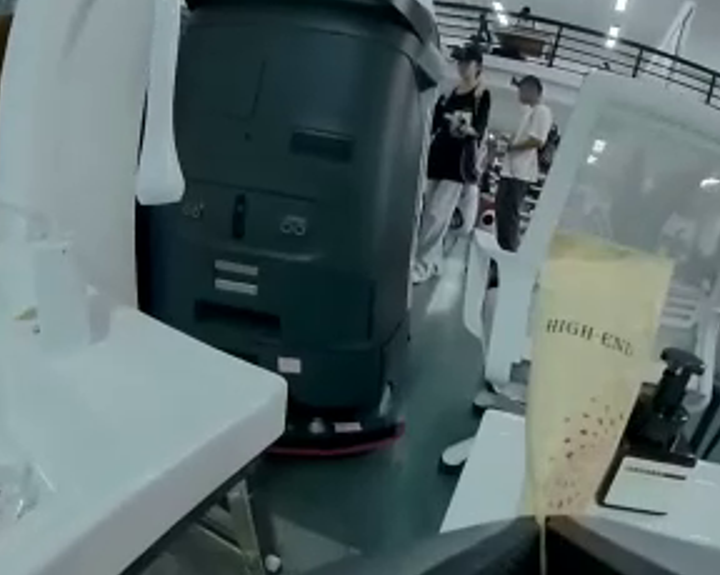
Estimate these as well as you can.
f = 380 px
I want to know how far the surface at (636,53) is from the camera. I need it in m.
It's roughly 3.976 m from the lens.
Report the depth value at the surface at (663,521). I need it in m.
It's roughly 0.196 m from the lens.
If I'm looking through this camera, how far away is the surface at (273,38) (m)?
It's 0.696 m away.
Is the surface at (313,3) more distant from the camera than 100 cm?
No
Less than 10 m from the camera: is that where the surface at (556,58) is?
Yes
